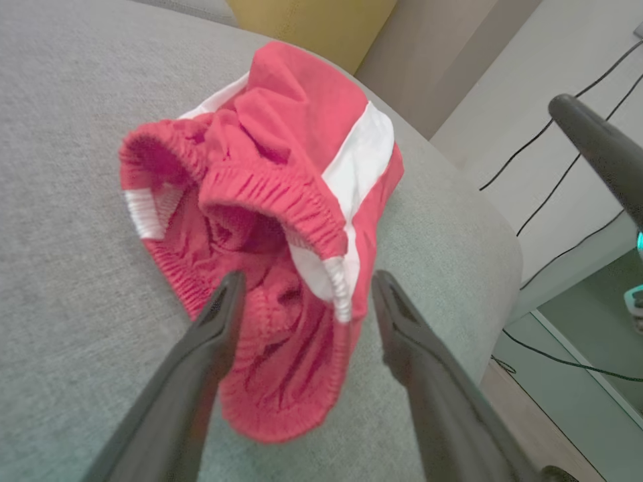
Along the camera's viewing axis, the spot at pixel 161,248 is 126 millimetres out.
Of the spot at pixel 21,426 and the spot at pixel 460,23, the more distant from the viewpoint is the spot at pixel 460,23.
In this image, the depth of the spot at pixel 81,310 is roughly 107 millimetres.
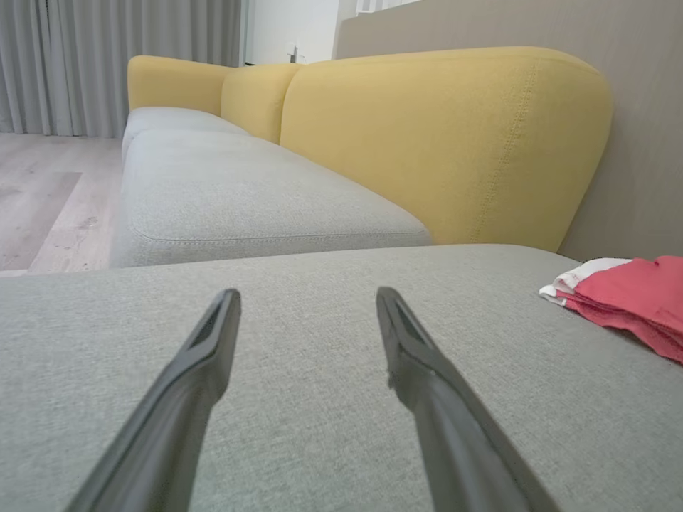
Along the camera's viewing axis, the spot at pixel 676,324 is 291 millimetres out.
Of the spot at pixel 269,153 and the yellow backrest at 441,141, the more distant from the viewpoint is the spot at pixel 269,153.
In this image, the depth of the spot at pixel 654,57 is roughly 698 millimetres.
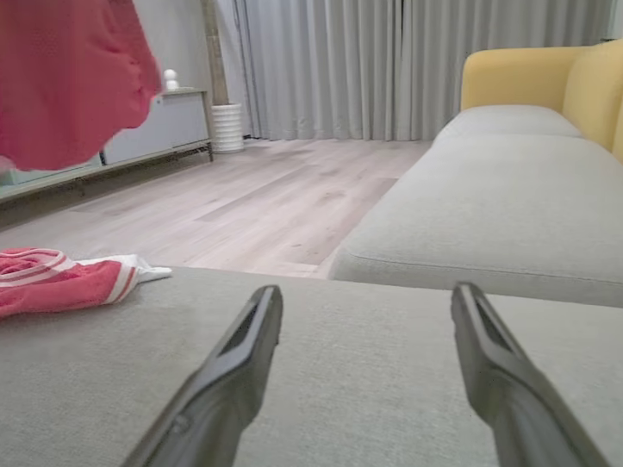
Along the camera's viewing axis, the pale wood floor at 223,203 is 2154 millimetres out.
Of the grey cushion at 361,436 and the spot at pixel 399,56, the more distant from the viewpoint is the spot at pixel 399,56.
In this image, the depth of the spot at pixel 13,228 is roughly 1991 millimetres.
